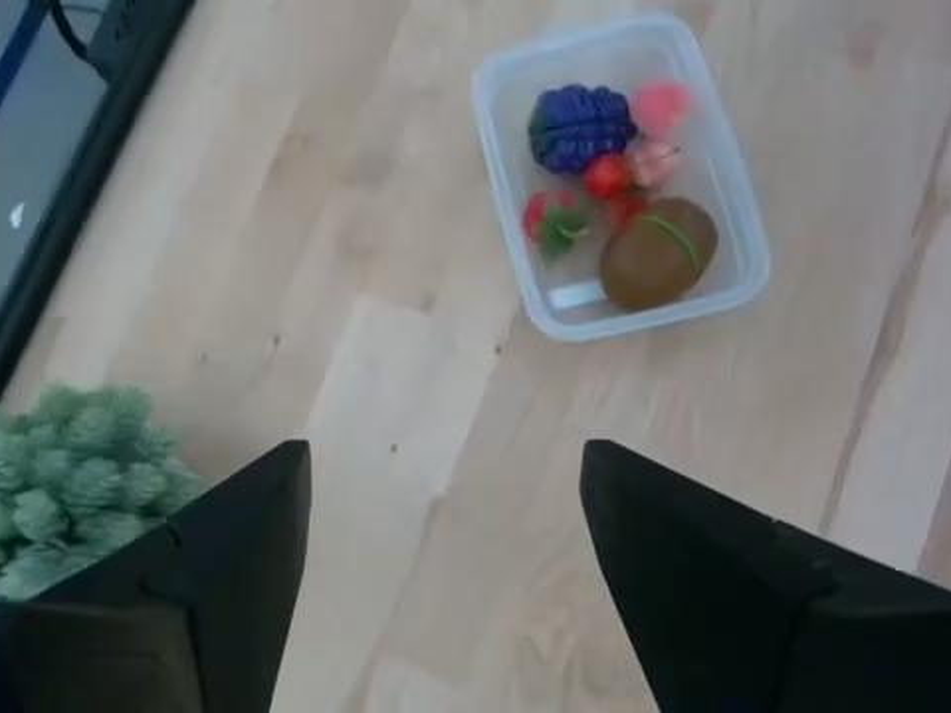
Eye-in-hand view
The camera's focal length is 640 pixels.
What movement along the gripper's own three axes takes its tips to the pink fruit seen at (662, 98)? [centimeters]

13.3 cm to the right, 7.2 cm up, 27.2 cm forward

would 60 cm of forward travel leave the gripper short of the small red toy strawberry seen at (553, 220)

No

I'd like to know the vertical offset, gripper frame, from my fingers' line to the small red toy strawberry seen at (553, 220). [centimeters]

0.8 cm up

How far should you strafe to line up with the small red toy strawberry seen at (553, 220)? [centimeters]

7.8 cm to the right

